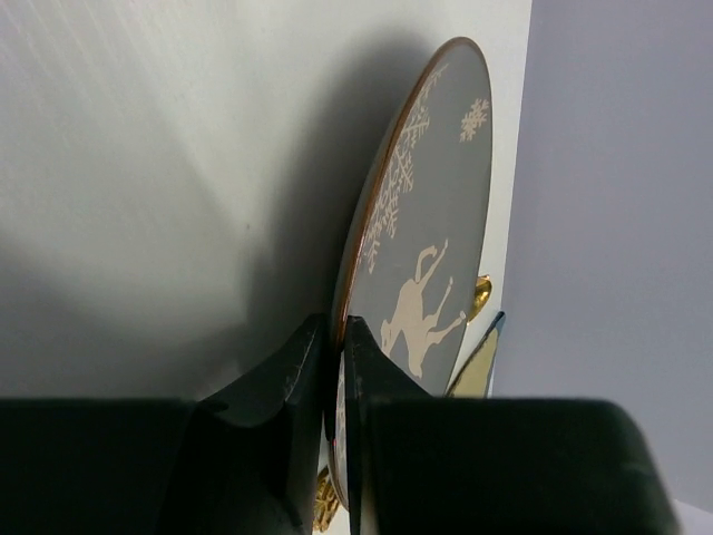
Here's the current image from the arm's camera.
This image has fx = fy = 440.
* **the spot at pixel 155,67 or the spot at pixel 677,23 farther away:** The spot at pixel 677,23
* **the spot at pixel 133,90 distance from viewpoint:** 0.08 m
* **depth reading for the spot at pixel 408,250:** 0.21 m
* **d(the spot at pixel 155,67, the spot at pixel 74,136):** 0.02 m
